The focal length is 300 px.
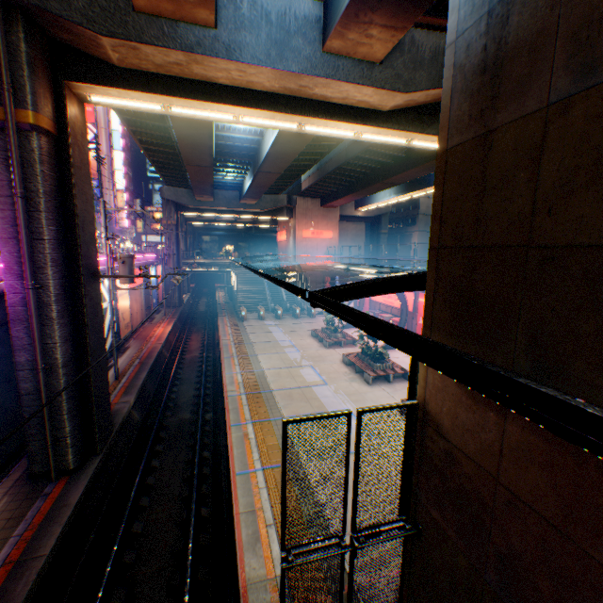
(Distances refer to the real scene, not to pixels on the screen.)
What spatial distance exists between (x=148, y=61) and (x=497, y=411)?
1237cm

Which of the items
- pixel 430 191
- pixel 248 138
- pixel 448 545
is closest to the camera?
pixel 448 545

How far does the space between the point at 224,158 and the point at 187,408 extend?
1978 centimetres

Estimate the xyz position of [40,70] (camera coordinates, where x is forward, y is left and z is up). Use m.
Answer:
(8.46, 7.31, 6.49)

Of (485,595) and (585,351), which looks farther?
(485,595)

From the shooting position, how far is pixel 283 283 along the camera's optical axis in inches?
332

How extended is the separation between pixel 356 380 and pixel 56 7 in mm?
18608

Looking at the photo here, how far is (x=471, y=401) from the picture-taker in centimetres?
431

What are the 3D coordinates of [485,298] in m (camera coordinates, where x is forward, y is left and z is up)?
(4.04, -2.47, 0.04)

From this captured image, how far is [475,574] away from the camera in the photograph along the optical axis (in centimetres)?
432

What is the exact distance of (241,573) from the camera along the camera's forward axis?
7.08 meters

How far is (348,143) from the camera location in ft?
84.1

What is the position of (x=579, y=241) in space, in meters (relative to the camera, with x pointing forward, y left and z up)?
(2.98, -2.76, 0.59)

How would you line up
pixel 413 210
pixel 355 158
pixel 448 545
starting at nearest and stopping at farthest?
pixel 448 545
pixel 355 158
pixel 413 210

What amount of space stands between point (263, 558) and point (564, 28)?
35.2 feet

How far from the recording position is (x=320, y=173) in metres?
32.3

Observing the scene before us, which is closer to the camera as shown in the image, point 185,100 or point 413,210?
point 185,100

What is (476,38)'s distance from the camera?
4074 mm

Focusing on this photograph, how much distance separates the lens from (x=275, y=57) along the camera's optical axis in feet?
30.6

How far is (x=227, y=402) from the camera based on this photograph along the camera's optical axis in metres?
15.1

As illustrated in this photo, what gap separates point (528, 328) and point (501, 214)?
1.44 metres

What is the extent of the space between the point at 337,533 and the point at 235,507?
4876mm

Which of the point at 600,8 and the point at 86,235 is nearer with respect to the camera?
the point at 600,8
